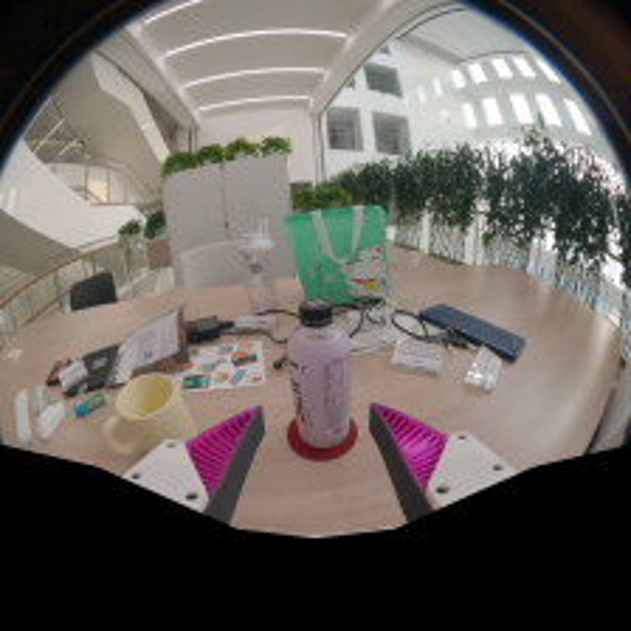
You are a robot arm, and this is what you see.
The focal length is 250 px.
Prompt: Estimate the depth separation of the green-and-white bag at [339, 249] relative to the red coaster at [322, 452]. Give it in centimeters. Reply in plain English.
Response: I'd say 35.0 cm.

Prompt: Estimate the depth separation of point [469, 173] relative to the blue keyboard at [471, 330]. Give it in centimeters. Reply in plain English.
Response: I'd say 147.1 cm.

Prompt: Estimate the depth separation of point [280, 195] relative to point [350, 460]. Give it in centimeters. Reply in plain English.
Response: I'd say 237.3 cm.

Prompt: Estimate the depth separation of the laptop at [136, 350] relative to point [285, 404]. Give it in centimeters. Reply in plain English.
Response: I'd say 11.6 cm.

